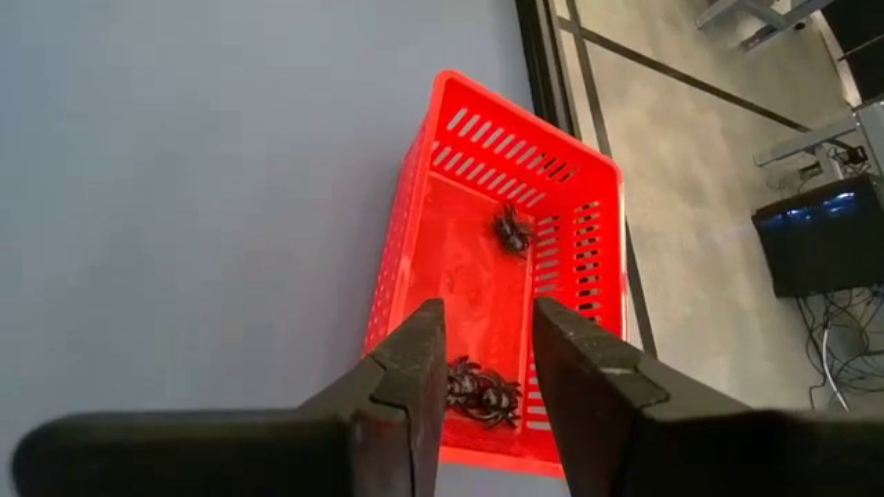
Q1. Relative to where the hand is now, is the red bin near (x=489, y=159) left or right?
A1. right

Q2. Relative to where the hand is now, is the small dark spider near (x=514, y=232) left or right?
A2. right

Q3. how far is the small dark spider near (x=514, y=232) in front of gripper along the direction its pointing
A3. 143 mm

Q4. How far vertically does the red bin sit from the gripper's forward line, in the gripper's own frame?
A4. up: 17 mm

Q5. Along the approach direction, how far is the red bin past the fingertips?
A5. 136 mm

